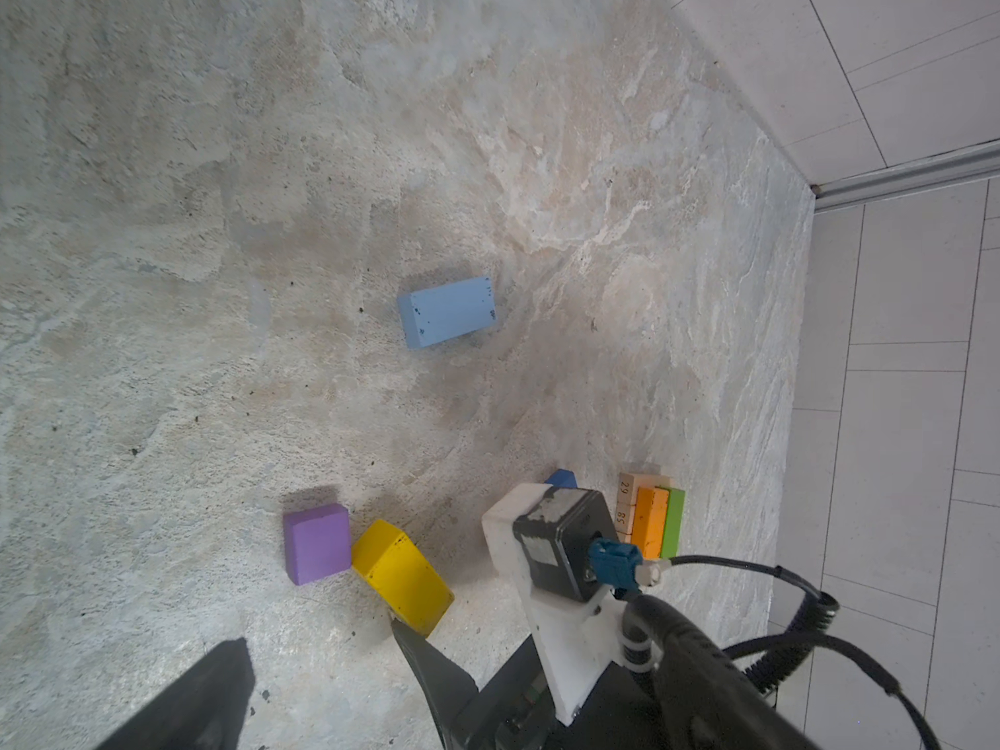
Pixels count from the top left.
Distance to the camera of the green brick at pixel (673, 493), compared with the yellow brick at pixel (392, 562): farther.
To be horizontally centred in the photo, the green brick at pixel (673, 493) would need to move left.
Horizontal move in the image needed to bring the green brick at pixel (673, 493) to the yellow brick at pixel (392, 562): left.
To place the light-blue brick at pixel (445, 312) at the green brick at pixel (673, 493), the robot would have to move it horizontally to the right in the image.
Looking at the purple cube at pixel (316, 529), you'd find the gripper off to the right in this shot.
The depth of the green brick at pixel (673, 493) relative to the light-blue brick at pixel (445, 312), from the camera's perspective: farther.
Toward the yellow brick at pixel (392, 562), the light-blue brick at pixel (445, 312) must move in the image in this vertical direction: down.
